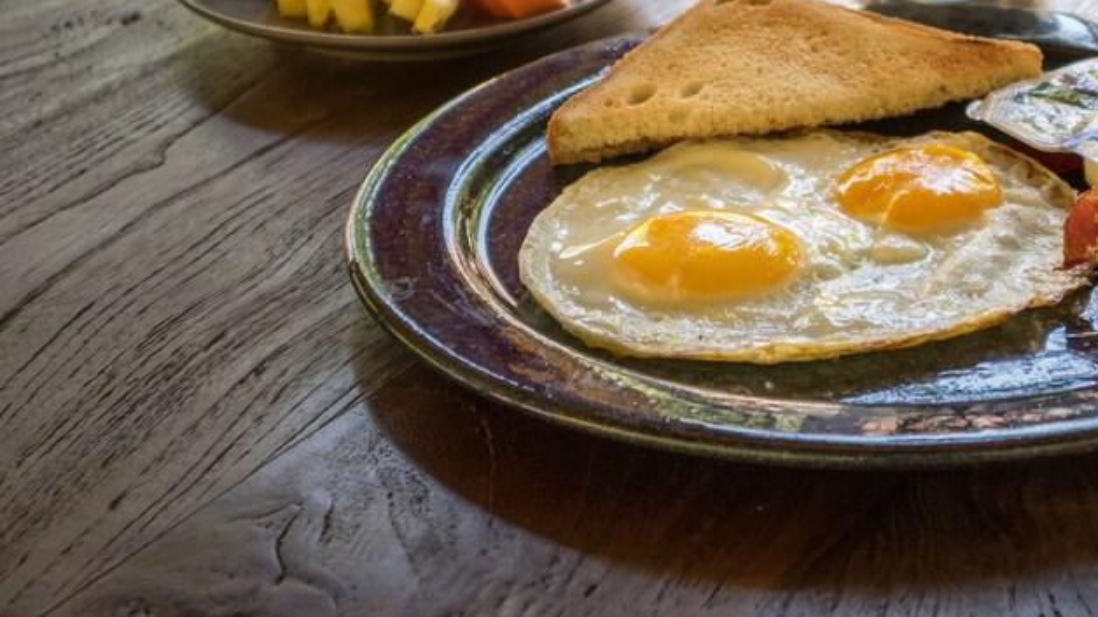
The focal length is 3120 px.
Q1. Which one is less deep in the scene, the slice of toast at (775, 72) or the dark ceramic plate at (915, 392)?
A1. the dark ceramic plate

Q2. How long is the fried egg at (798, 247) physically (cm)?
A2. 14 cm

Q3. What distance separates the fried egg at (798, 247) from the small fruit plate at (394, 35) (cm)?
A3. 19 cm

